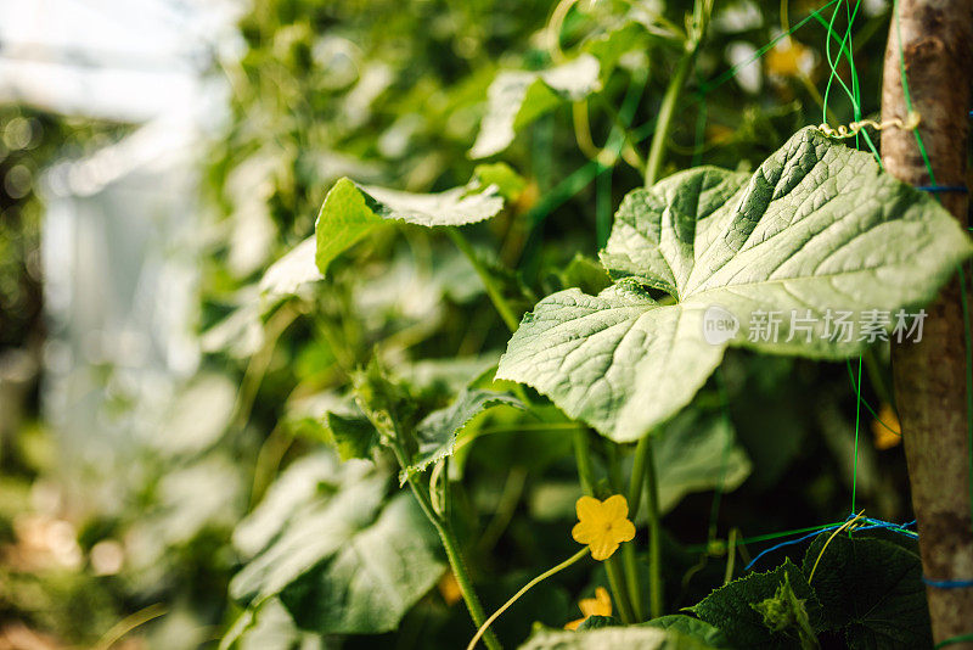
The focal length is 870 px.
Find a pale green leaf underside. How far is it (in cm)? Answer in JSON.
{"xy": [392, 207], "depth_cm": 55.5}
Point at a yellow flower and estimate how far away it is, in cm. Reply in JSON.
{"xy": [602, 525], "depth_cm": 51.5}
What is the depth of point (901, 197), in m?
0.409
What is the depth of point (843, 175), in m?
0.445
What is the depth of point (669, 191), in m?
0.540
